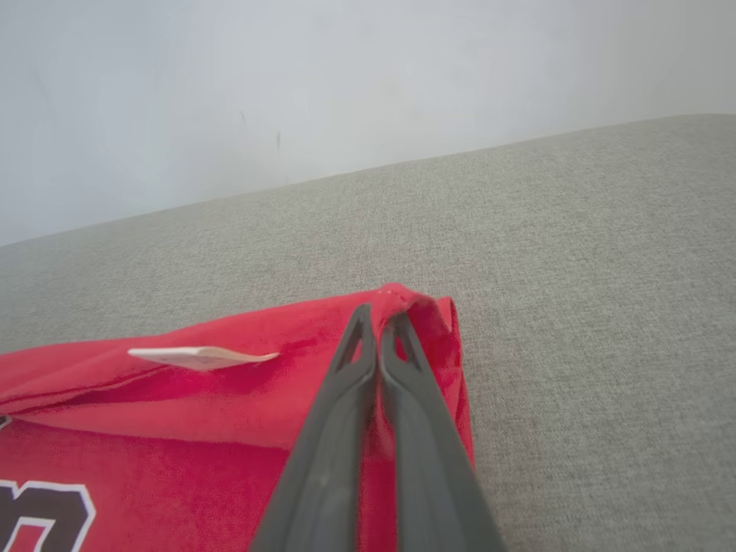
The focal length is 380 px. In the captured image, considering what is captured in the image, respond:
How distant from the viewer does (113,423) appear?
0.540 ft

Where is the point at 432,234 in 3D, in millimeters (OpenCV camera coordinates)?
(40, -26, 231)

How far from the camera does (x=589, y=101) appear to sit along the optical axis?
43.7 centimetres

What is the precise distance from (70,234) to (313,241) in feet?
0.980

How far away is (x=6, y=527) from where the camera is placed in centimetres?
14.2

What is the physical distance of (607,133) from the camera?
309 millimetres

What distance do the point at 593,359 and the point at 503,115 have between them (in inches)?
15.56

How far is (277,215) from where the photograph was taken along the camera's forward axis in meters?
0.307

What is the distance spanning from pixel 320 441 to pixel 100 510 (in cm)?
13.7

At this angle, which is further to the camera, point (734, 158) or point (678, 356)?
point (734, 158)

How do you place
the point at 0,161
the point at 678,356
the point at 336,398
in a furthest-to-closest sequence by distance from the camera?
the point at 0,161 > the point at 678,356 > the point at 336,398

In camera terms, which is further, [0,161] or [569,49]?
[0,161]

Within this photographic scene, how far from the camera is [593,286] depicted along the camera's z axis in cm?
17.1

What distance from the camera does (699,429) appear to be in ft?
0.376

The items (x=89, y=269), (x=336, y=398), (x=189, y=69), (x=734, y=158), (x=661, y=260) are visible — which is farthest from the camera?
(x=189, y=69)

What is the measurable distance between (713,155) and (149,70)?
567 millimetres

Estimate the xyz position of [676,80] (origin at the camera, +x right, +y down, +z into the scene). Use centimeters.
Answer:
(35.8, -22.8, 41.4)

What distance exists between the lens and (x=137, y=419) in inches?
6.35

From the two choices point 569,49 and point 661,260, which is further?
point 569,49

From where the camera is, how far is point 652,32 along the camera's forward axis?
391 mm

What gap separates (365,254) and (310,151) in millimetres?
324

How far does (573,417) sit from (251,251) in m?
0.217

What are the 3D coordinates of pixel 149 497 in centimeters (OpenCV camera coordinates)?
(-8.4, 8.5, 14.0)
